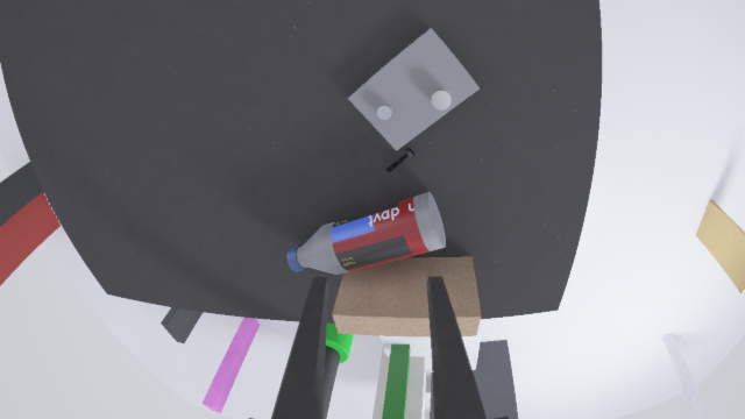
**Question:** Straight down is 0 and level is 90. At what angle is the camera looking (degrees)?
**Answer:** 34 deg

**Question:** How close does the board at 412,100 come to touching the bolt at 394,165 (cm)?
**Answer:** 0.7 cm

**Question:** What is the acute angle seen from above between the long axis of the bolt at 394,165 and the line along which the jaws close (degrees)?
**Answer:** 45 deg

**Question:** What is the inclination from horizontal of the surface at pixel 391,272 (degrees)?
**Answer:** 90 deg

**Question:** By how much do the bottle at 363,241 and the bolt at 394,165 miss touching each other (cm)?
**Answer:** 3.0 cm

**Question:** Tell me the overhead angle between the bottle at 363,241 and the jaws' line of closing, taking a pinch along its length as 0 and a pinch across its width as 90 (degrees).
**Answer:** 24 deg

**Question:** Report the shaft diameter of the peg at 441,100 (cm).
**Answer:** 1.7 cm

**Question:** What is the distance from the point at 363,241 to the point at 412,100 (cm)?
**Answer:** 13.9 cm

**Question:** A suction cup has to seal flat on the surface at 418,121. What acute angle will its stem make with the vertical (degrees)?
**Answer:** 0 deg

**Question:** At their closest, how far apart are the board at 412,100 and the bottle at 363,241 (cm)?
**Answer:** 4.9 cm

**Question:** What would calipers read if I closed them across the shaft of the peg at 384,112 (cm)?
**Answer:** 1.3 cm

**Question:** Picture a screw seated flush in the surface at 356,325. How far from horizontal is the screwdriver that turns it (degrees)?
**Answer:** 90 deg

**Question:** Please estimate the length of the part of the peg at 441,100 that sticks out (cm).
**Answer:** 1.3 cm

